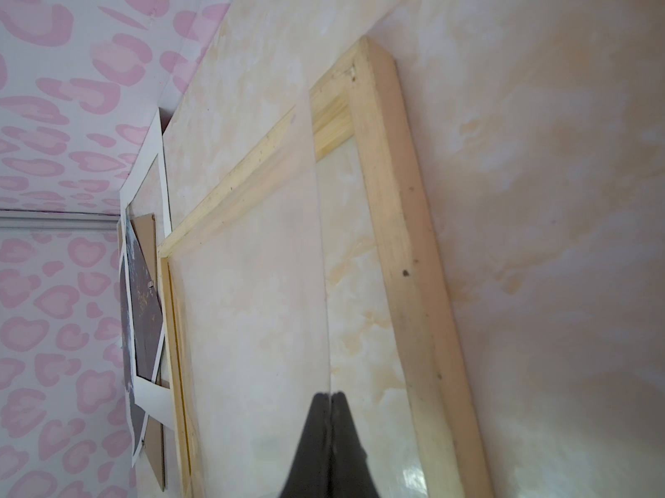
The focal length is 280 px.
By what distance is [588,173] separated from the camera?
81 mm

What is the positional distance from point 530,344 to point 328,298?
9.3 centimetres

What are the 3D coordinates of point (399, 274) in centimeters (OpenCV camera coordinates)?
(2.5, 0.9, 10.4)

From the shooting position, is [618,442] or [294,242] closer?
[618,442]

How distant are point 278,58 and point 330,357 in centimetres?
18.0

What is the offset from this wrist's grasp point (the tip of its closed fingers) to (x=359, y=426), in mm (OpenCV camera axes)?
(17, 36, 51)

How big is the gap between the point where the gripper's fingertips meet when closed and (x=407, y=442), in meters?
0.06

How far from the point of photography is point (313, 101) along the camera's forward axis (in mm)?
133

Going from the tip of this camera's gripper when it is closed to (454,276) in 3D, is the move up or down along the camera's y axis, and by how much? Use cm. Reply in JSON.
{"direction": "up", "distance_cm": 4.1}

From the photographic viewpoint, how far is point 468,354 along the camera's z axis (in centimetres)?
10.7

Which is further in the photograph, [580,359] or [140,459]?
[140,459]

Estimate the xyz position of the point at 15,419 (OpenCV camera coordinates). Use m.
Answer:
(-0.649, 0.327, 0.553)

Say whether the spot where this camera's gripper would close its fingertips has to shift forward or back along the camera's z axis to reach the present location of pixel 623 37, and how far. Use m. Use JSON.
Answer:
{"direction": "back", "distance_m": 0.018}

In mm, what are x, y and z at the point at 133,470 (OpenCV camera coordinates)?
(-484, 505, 663)

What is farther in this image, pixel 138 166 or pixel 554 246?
pixel 138 166

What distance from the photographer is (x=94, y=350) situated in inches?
25.81

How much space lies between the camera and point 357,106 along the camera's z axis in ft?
0.38

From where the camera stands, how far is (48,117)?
35.9 cm

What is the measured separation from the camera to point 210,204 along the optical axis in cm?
22.7

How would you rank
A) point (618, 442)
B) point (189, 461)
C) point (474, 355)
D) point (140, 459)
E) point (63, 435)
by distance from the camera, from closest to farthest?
point (618, 442) < point (474, 355) < point (189, 461) < point (140, 459) < point (63, 435)

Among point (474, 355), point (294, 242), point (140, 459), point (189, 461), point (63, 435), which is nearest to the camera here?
point (474, 355)

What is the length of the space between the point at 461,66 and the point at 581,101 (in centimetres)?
4.1

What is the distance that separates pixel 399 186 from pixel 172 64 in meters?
0.35

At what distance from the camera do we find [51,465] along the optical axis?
0.58 meters

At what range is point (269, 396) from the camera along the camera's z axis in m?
0.20

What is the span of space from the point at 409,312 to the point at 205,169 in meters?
0.25

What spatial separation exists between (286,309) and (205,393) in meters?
0.18
